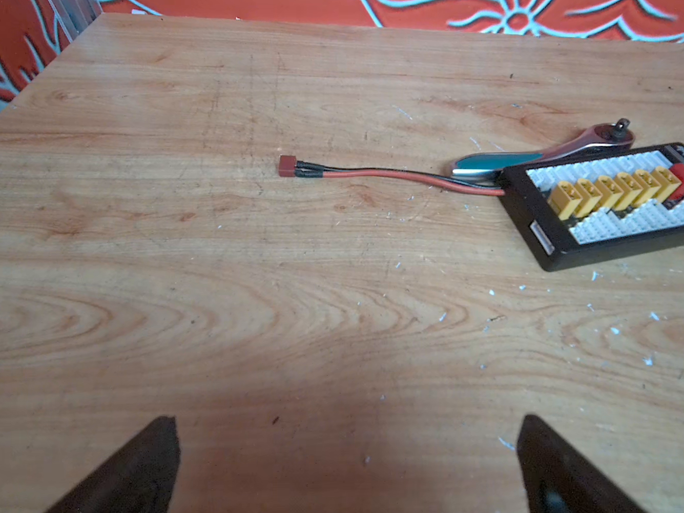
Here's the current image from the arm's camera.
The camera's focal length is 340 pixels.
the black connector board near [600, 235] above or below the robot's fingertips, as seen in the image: above
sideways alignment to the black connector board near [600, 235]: right by 14.5 cm
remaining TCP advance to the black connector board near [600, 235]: 11.2 cm
